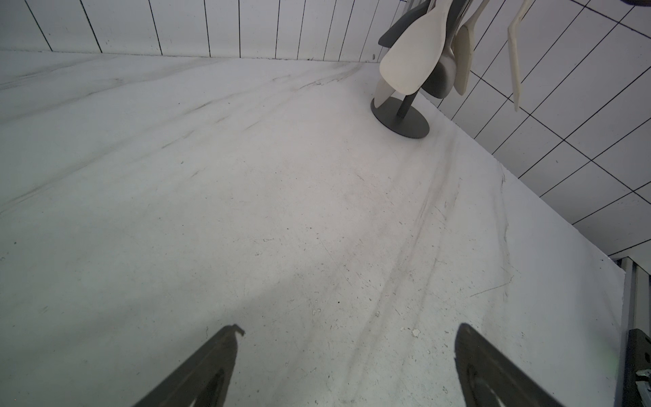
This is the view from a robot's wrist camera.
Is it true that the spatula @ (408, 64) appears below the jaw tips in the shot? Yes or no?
No.
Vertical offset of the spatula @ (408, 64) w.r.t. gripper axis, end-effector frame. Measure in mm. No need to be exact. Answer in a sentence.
In the eye-in-hand camera, the up/down gap between the gripper's aim and the spatula @ (408, 64) is 111 millimetres up.
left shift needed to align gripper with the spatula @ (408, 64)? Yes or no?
No.
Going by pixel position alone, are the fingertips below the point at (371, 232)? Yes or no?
Yes.
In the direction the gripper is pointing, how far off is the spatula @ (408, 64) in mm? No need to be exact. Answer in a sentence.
The approach-axis offset between the TCP and the spatula @ (408, 64) is 381 millimetres.
